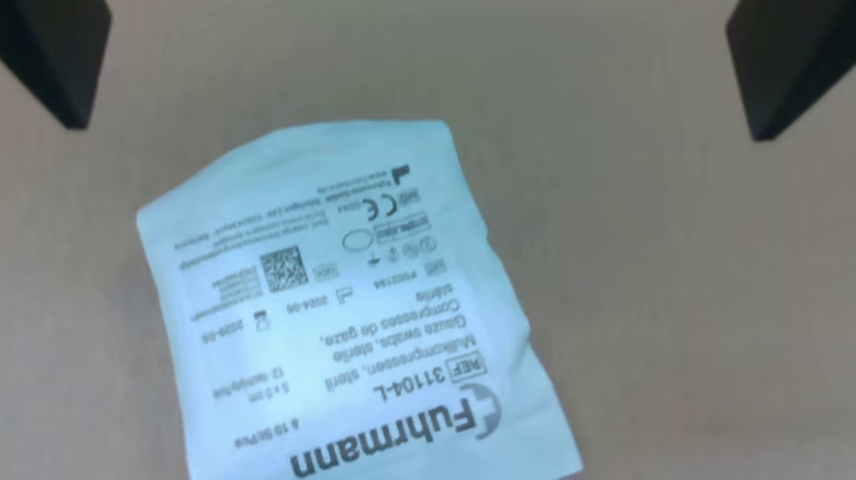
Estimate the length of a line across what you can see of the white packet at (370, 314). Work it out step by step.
Actual size ≈ 7.0 cm
Opposite edges: (173, 355), (510, 285)
Size in pixels = sqrt((510 - 173)^2 + (355 - 285)^2) = 344 px
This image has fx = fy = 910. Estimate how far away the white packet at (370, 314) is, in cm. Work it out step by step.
Distance = focal length * actual size / size in pixels = 910 * 7.0 / 344 = 18.5 cm
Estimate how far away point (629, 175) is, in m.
0.23
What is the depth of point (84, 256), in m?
0.21
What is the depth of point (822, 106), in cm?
24.3
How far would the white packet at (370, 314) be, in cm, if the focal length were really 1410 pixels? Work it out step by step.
Distance = focal length * actual size / size in pixels = 1410 * 7.0 / 344 = 28.7 cm
